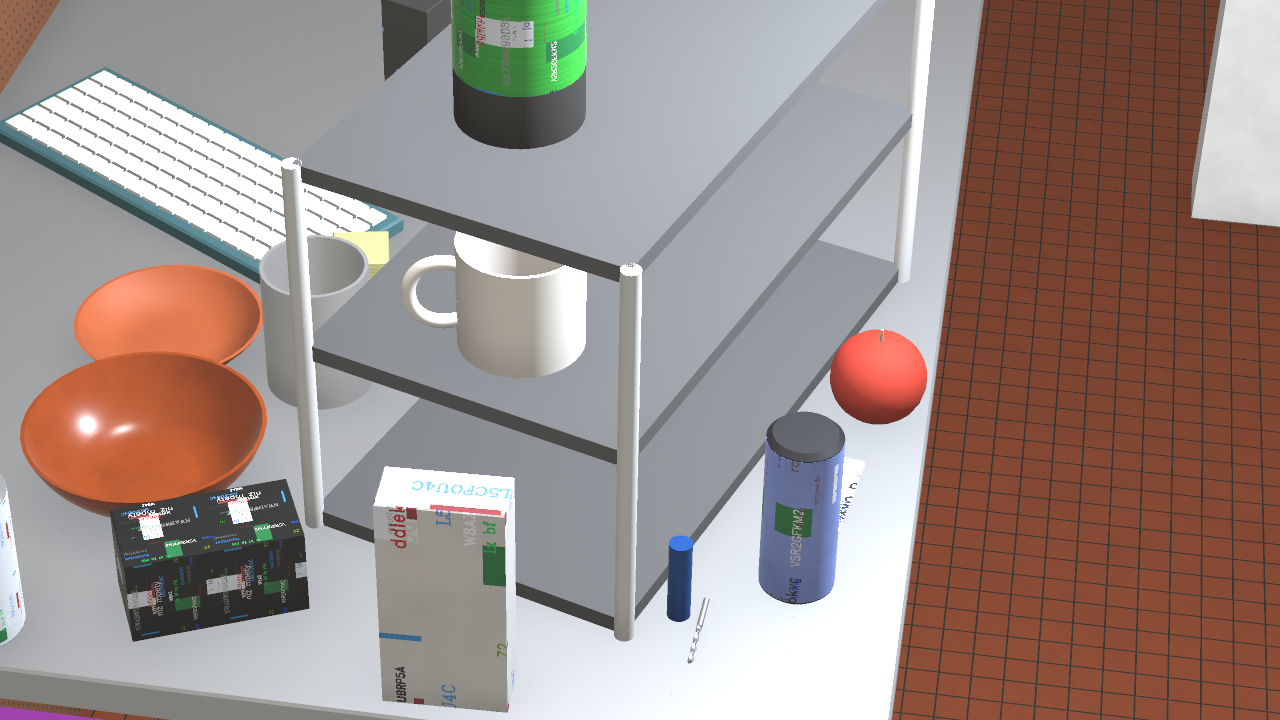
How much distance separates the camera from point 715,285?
2.020 m

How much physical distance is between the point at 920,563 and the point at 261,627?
4.286 feet

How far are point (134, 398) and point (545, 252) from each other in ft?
1.498

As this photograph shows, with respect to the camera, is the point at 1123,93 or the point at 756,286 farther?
the point at 1123,93

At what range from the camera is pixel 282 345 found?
212.9 centimetres

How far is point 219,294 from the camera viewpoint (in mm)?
2245

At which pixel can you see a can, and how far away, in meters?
[801, 507], 1.934 meters

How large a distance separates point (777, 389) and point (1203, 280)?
1.538 metres

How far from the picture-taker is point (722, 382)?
7.122ft

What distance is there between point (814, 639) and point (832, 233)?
19.29 inches

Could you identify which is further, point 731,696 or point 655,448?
point 655,448

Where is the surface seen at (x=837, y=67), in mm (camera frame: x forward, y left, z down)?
(2562, -175, -260)

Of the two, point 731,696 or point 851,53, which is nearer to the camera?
point 731,696

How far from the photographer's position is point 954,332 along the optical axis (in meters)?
3.482

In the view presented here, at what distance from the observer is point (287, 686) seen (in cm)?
191.8

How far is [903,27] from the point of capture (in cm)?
262.0

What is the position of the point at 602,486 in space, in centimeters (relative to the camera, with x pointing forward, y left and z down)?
(207.0, 2.7, 9.1)

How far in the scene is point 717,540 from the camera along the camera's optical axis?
6.707 ft
